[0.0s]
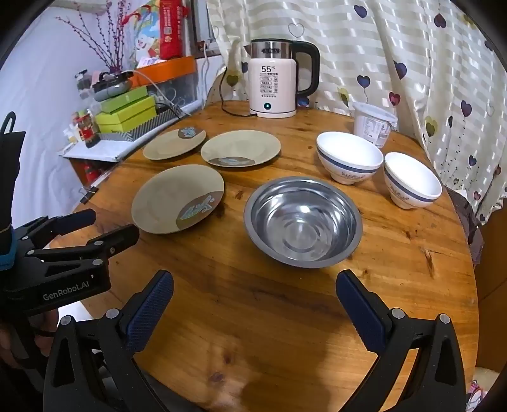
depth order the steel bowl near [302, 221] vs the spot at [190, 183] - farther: The spot at [190, 183].
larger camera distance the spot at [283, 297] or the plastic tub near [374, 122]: The plastic tub near [374, 122].
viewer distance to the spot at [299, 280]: 19 centimeters.
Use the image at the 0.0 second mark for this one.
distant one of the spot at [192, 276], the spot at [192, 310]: The spot at [192, 276].
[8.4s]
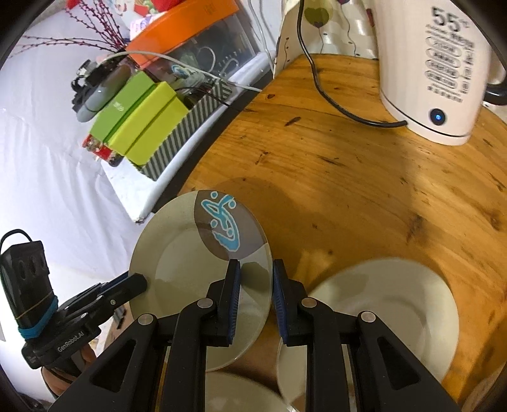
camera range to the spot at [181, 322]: 6 centimeters.
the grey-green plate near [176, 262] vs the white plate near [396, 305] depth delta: 6 centimeters.
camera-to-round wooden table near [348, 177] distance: 17 centimeters.
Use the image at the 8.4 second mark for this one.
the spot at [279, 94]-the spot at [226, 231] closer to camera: The spot at [226, 231].
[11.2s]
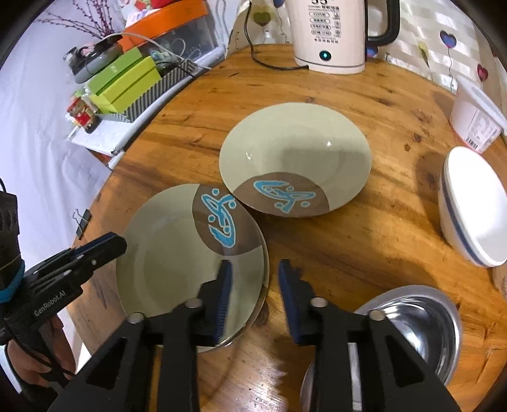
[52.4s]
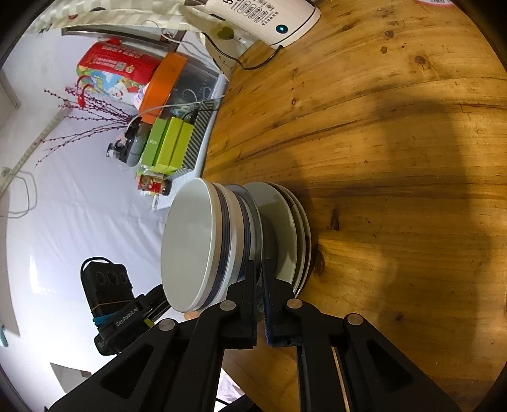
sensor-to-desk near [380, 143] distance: 13 centimeters.
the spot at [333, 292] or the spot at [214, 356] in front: The spot at [214, 356].
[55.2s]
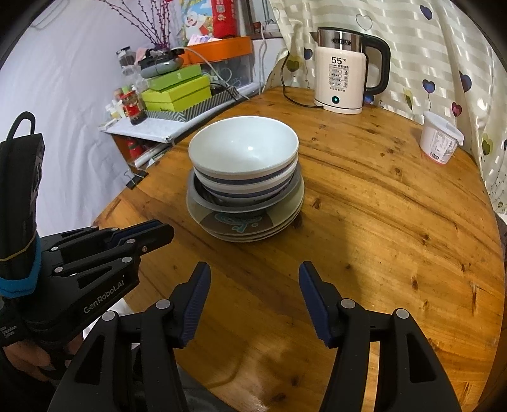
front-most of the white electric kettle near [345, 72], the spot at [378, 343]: The spot at [378, 343].
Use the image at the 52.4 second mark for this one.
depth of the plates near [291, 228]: 15 centimeters.
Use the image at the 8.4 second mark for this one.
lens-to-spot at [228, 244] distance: 14 centimeters.
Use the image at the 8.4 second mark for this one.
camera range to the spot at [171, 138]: 29 centimeters.
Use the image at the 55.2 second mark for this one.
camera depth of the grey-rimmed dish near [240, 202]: 18 centimeters.
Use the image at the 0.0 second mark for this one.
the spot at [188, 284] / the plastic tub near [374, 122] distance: 47 centimeters.
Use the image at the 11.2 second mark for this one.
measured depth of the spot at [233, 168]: 18 centimeters.
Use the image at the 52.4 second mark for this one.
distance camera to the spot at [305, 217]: 16 centimeters.
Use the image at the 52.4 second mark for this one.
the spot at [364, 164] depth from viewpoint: 14 centimeters.
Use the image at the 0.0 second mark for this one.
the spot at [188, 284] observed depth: 19 centimeters.
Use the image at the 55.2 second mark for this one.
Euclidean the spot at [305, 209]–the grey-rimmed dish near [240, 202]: 11 centimeters.
